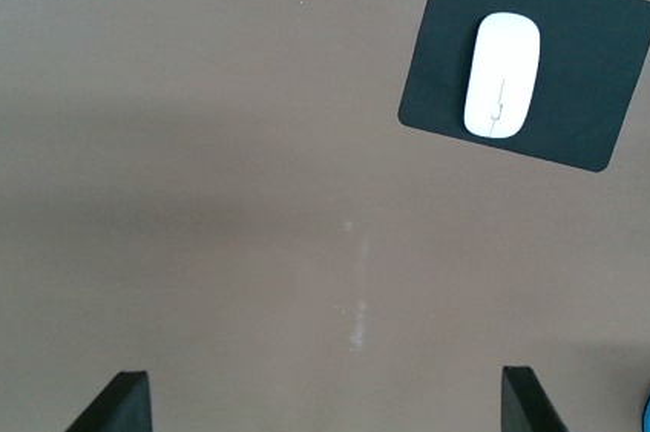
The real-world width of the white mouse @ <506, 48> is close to 57 mm.
